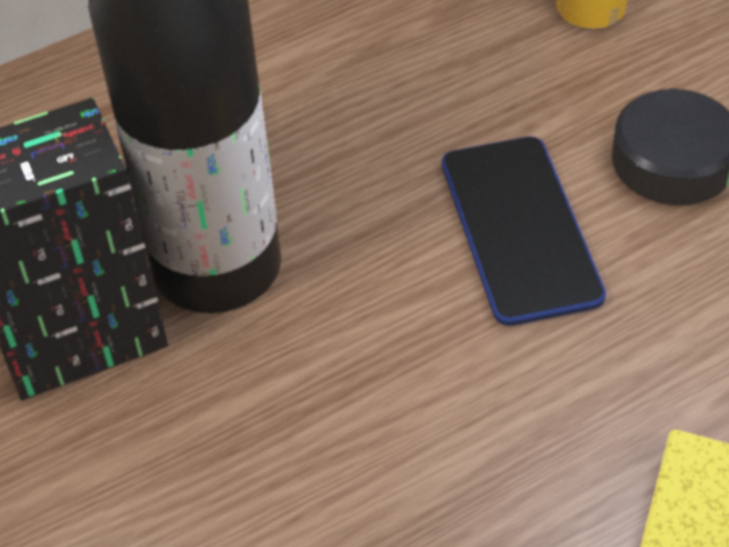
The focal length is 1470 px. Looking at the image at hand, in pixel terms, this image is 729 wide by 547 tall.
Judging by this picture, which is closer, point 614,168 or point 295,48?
point 614,168

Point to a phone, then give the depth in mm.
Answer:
(521, 231), 983 mm

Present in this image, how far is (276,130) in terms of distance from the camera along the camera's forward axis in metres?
1.061

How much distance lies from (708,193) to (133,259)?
0.392 m

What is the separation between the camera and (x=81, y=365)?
36.25 inches

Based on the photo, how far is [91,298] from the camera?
2.884 ft

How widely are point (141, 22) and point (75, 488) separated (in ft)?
0.946

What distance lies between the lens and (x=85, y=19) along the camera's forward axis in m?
2.061

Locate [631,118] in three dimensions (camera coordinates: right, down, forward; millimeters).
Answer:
(183, -106, 1006)

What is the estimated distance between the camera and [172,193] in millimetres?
870

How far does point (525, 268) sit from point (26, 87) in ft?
1.342

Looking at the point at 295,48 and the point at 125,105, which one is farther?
the point at 295,48

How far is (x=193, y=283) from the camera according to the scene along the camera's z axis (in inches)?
36.87

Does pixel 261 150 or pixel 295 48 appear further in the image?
pixel 295 48

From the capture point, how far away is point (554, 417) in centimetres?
90.0

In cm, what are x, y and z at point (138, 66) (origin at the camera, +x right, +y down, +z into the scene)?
(-12.2, -11.2, 79.1)

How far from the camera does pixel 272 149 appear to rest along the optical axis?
105.0 centimetres

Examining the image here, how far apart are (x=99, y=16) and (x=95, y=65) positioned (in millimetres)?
331
